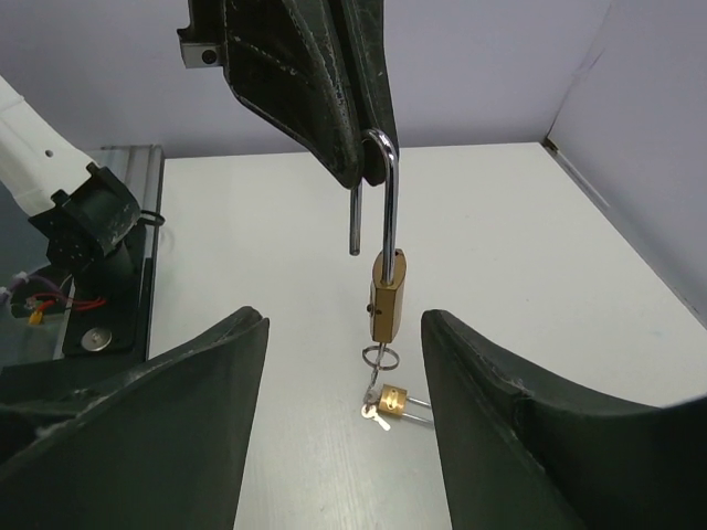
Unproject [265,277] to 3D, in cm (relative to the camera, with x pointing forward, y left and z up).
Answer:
(55.4, 10.8, -2.0)

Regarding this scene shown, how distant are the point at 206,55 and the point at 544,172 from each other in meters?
0.738

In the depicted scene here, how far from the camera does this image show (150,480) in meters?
0.064

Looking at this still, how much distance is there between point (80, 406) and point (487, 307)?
543 millimetres

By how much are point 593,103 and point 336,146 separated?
79.5 centimetres

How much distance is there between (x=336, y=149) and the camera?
0.147 metres

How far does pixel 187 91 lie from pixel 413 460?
609 mm

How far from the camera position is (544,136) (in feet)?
2.930

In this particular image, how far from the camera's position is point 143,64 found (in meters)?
0.626

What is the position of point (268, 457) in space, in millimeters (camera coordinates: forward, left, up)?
(408, 77, -186)

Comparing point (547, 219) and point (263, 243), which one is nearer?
point (263, 243)

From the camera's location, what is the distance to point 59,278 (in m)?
0.520

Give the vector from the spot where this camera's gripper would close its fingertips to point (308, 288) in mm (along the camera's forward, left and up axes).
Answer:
(399, 50, -16)

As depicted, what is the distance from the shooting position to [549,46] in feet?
2.454

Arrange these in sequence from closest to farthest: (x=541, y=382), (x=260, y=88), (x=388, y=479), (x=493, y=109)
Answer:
1. (x=541, y=382)
2. (x=260, y=88)
3. (x=388, y=479)
4. (x=493, y=109)

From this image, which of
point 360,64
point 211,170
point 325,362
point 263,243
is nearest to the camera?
point 360,64

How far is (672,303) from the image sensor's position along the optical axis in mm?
597

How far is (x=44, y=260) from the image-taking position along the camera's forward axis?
21.28 inches

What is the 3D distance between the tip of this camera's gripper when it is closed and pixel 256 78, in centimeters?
9.9

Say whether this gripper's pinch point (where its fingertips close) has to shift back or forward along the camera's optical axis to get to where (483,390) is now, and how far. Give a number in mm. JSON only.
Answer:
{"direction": "back", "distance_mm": 65}

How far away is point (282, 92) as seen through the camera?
16.7cm

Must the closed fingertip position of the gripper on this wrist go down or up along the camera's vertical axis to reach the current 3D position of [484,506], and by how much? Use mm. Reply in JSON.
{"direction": "down", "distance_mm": 29}

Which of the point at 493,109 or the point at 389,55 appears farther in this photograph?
the point at 493,109

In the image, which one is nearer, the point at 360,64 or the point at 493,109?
the point at 360,64

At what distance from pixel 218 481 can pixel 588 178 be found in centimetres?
86.5

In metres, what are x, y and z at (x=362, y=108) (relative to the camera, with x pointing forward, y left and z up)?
(0.142, -0.004, 0.050)

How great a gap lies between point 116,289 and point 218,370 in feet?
1.527
